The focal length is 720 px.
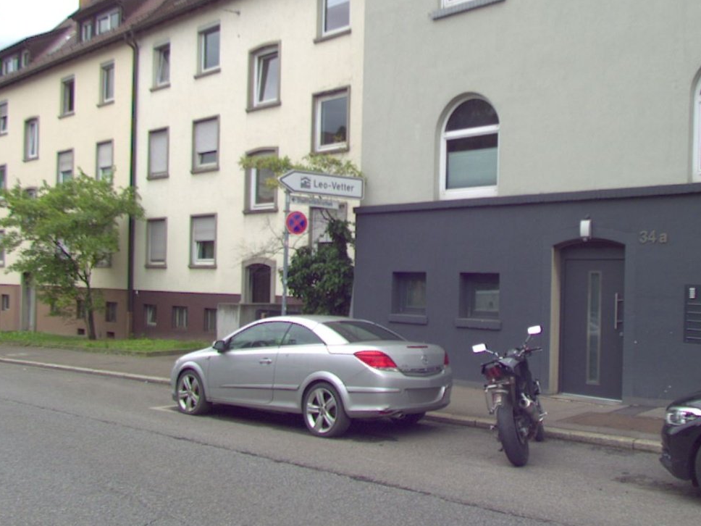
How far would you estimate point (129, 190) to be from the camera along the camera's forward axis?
85.0 feet

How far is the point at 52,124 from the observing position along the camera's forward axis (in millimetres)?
30302

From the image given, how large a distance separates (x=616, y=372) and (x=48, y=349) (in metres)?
18.3

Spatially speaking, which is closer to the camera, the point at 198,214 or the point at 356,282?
the point at 356,282

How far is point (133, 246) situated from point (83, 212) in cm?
197

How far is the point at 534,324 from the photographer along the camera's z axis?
1102 centimetres

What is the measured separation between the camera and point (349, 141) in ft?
70.5

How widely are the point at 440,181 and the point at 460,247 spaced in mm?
1295

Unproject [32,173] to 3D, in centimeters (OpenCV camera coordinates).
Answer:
(-1341, -366, 3151)

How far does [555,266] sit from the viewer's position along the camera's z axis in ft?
35.7

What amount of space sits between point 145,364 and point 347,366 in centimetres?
1083

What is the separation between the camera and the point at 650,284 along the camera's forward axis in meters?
9.81

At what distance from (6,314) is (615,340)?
2993cm

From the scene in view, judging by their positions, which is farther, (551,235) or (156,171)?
(156,171)

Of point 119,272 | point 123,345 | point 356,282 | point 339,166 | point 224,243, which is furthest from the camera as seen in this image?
point 119,272

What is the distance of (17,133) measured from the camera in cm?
3276

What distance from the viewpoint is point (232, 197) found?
21.7 m

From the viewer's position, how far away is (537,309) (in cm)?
1096

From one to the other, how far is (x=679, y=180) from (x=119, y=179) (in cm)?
2107

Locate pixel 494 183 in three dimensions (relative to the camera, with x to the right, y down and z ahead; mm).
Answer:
(2427, -1292, 12019)

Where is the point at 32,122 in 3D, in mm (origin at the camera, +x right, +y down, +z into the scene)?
(-13481, -5770, 31654)

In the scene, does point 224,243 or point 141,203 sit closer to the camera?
point 224,243

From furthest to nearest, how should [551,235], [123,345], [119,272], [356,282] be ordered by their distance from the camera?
[119,272], [123,345], [356,282], [551,235]
